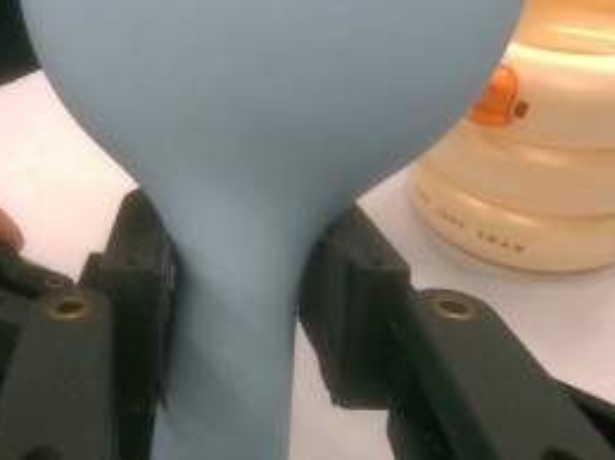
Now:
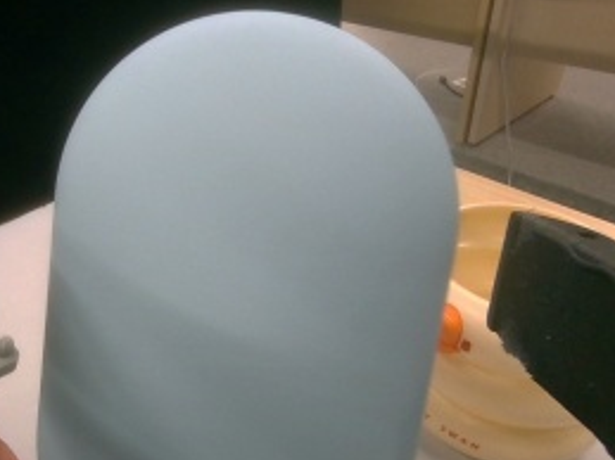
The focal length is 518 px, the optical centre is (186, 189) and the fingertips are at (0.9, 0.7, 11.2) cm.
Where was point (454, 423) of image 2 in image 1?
[472, 214]
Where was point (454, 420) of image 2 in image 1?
[471, 211]
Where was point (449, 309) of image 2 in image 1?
[506, 70]
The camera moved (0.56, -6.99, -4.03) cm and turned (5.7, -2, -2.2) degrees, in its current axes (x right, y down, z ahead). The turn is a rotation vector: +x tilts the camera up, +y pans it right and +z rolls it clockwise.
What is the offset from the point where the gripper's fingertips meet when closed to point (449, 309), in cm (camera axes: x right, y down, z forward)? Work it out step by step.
Match in image 1: (506, 70)
Lens distortion: small
Without the rotation = (506, 70) rotated by (-5.7, 2, 2.2) degrees = (529, 134)
Parallax in y = 134 - 309 = -175 px
Pixels from centre = 134 - 189 = -55 px
Depth = (focal length * move down - pixels from centre * move ahead) / parallax = (518 * (-6.99) - (-55) * (-4.03)) / (-175) = (-3620.82 - 221.65) / (-175) = -3842.47 / (-175) = 22.0 cm
Right of the camera = (x - centre x) * depth / focal length = (449 - 186) * 22.0 / 518 = 11.2 cm
Down from the camera = (y - centre y) * depth / focal length = (309 - 189) * 22.0 / 518 = 5.1 cm
Offset = (right, down, depth) - fingertips = (11.2, 5.1, 22.0) - (0.9, 0.7, 11.2) = (10.3, 4.4, 10.8) cm
If I closed now, would that point be between the fingertips? no
